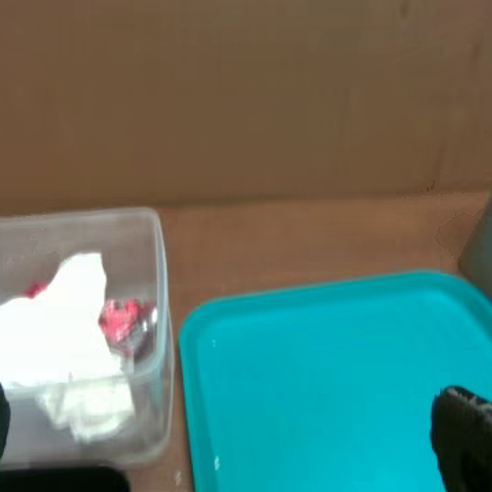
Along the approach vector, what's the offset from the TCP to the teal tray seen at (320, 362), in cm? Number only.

24

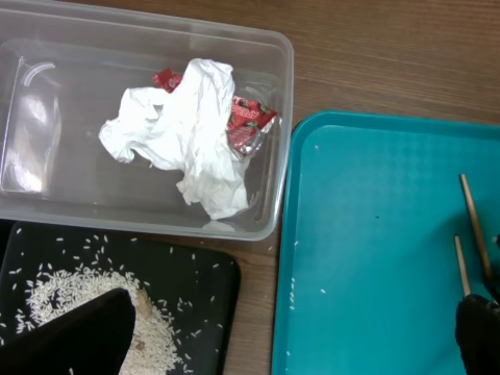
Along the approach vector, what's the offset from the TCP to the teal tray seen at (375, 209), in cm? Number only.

28

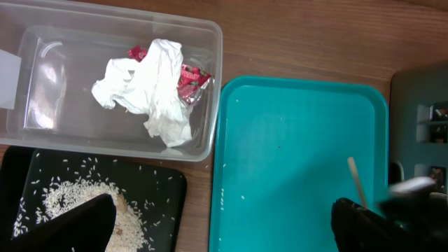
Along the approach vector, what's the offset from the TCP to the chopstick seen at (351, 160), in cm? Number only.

27

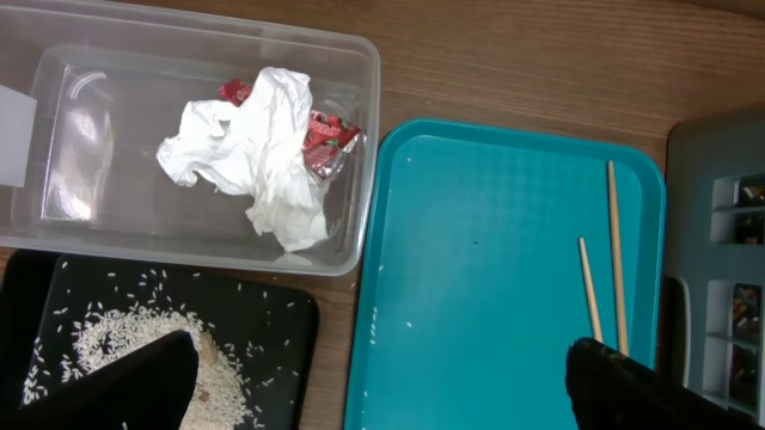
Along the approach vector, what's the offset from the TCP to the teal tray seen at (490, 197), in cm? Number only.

30

